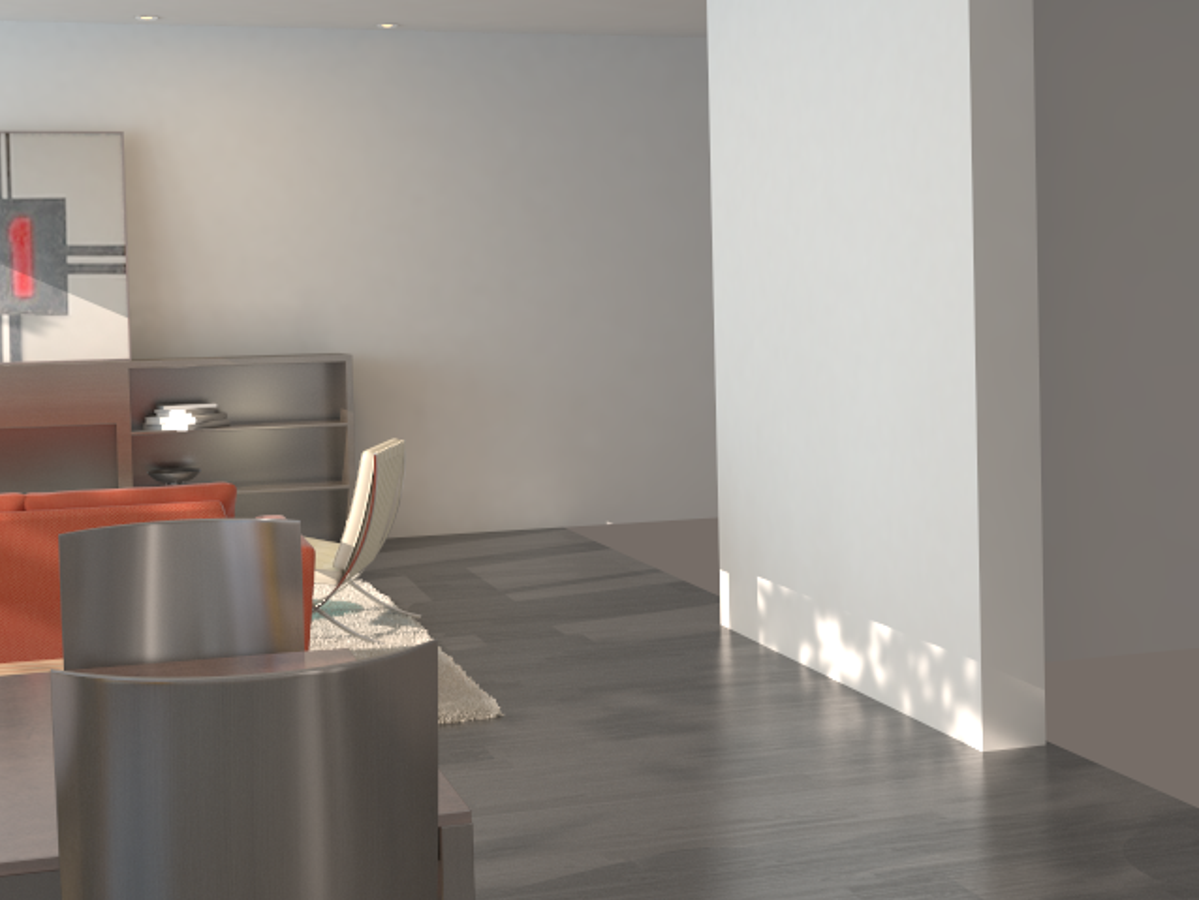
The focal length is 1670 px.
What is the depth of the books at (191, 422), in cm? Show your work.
Endpoints: (144, 421), (228, 421)
Real span ≈ 48.0 cm
Span in pixels = 228 - 144 = 84 px
Depth = focal length × real span / span in pixels = 1670 × 48.0 / 84 = 954.3 cm
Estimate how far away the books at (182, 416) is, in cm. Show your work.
Endpoints: (144, 420), (227, 420)
Real span ≈ 47.6 cm
Span in pixels = 227 - 144 = 83 px
Depth = focal length × real span / span in pixels = 1670 × 47.6 / 83 = 957.7 cm
